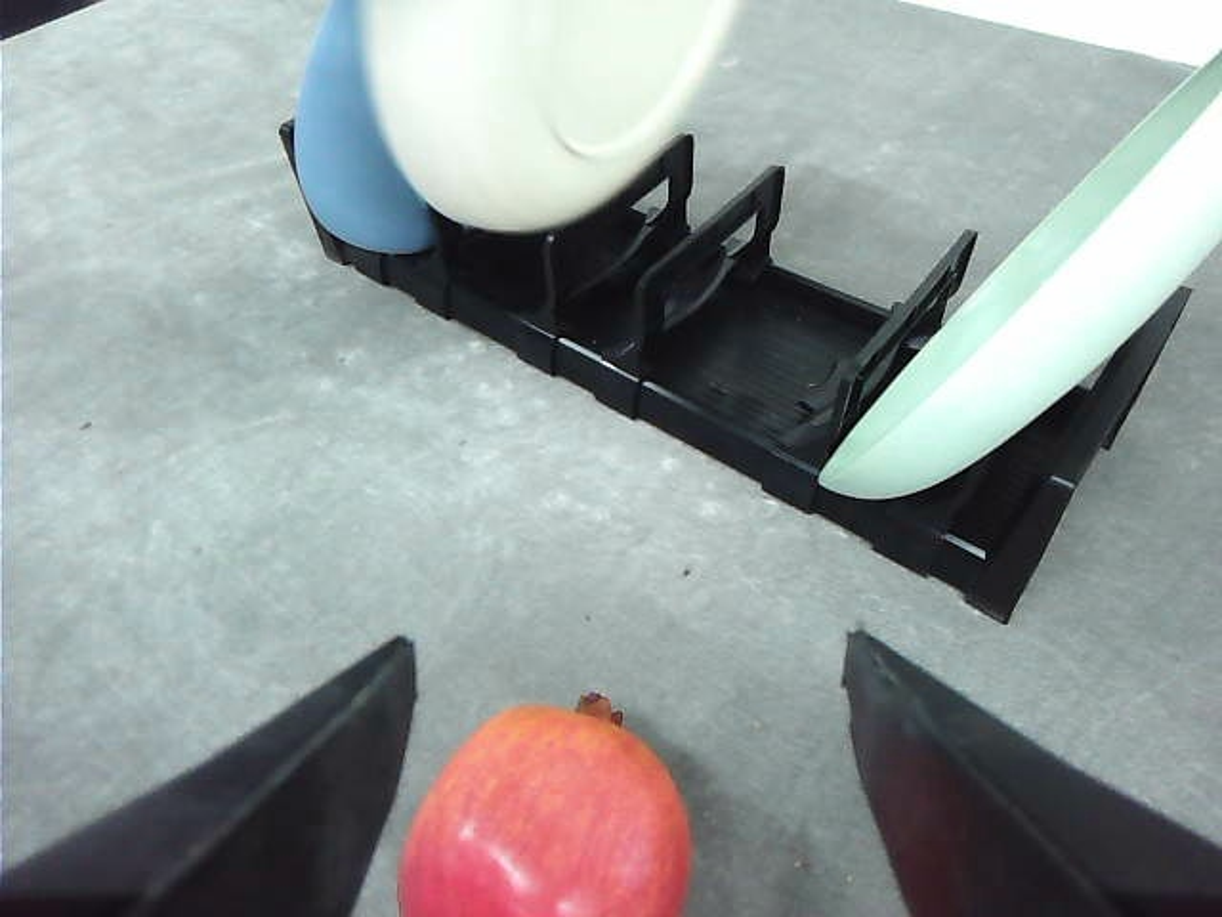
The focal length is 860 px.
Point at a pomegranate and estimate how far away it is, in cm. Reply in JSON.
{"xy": [547, 812], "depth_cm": 21.4}
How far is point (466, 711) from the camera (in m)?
0.308
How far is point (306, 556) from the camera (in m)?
0.355
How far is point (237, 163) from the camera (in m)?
0.561
